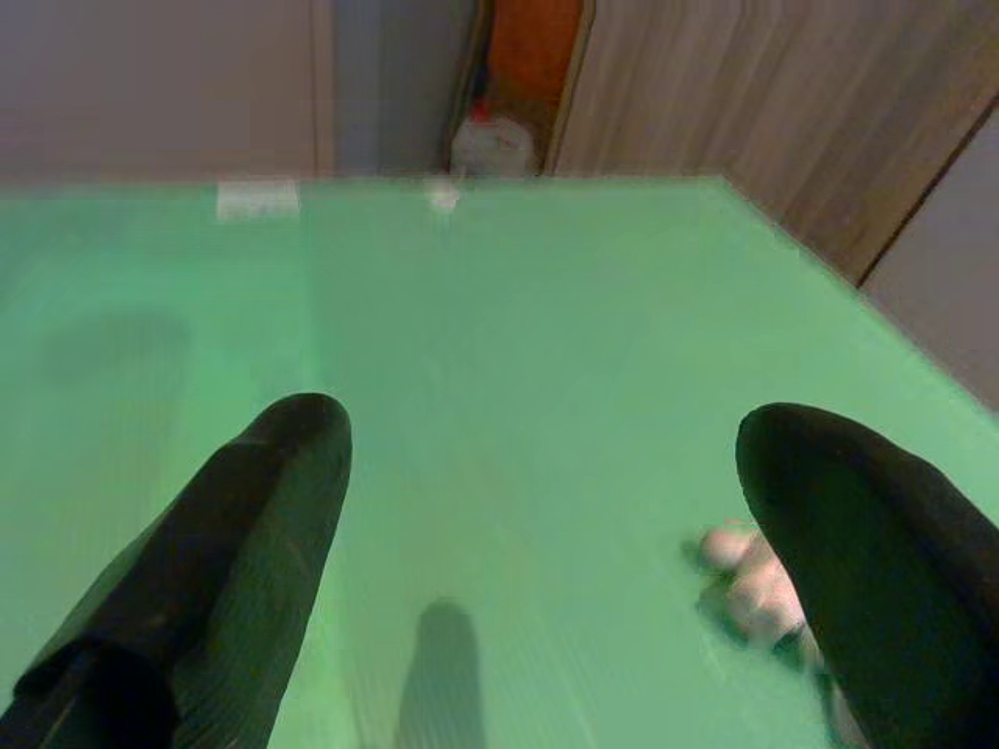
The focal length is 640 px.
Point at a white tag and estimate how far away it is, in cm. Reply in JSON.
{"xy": [255, 198], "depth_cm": 36.1}
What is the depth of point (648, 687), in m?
0.196
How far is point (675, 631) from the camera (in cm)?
21.0
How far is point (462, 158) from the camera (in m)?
1.043
